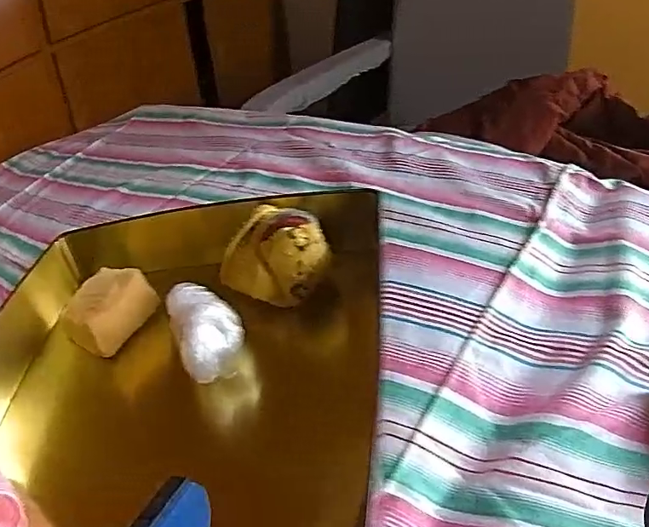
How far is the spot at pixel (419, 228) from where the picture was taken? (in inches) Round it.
16 in.

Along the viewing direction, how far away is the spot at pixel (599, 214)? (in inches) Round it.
16 in.

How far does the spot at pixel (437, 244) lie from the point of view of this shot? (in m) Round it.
0.38 m.

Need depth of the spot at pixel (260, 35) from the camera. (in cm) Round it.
140 cm.

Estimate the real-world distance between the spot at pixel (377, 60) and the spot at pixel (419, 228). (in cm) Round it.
74 cm.

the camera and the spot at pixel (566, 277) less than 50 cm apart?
Yes.

